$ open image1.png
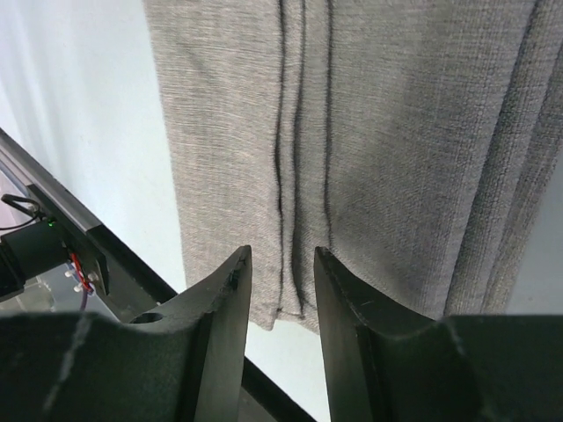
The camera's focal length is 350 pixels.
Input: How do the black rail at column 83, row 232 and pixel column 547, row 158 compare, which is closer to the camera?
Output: Pixel column 547, row 158
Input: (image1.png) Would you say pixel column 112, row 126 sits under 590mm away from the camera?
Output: Yes
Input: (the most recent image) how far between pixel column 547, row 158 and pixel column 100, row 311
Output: About 523mm
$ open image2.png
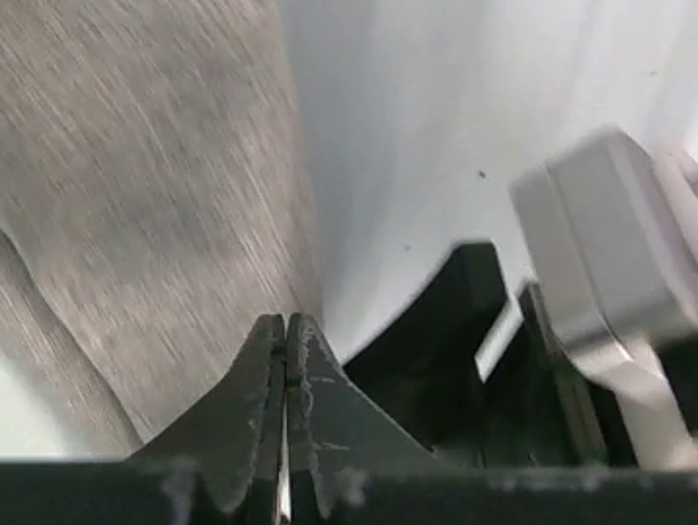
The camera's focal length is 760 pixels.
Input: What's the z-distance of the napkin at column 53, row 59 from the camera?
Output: About 123mm
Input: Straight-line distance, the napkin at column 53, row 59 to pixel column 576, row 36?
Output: About 255mm
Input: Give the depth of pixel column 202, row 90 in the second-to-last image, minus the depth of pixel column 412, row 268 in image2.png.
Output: -148mm
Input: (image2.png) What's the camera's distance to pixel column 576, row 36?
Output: About 324mm
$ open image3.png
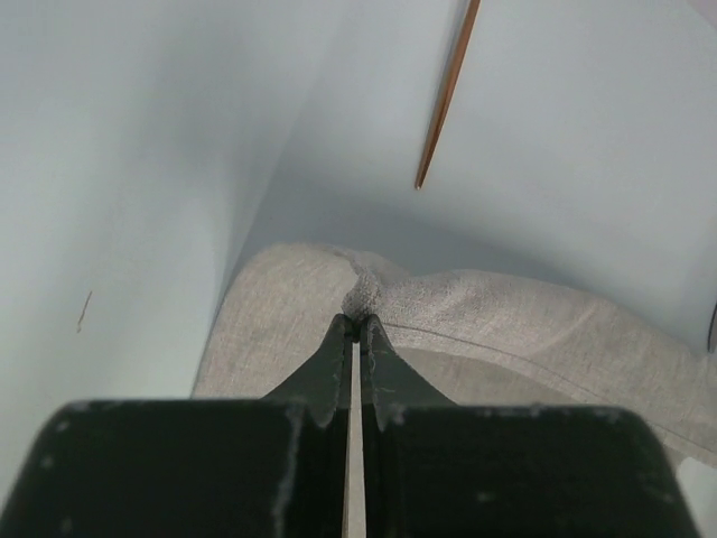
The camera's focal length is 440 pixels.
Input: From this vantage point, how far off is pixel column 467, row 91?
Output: About 313mm
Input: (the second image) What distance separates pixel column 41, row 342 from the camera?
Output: About 159mm
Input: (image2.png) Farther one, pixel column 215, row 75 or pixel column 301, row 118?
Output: Pixel column 301, row 118
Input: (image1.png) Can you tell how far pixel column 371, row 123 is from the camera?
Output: About 116mm
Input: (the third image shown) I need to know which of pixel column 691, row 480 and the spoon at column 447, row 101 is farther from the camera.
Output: Pixel column 691, row 480
